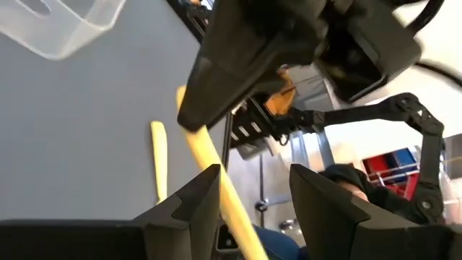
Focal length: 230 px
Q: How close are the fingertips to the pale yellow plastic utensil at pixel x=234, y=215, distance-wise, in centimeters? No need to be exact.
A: 3 cm
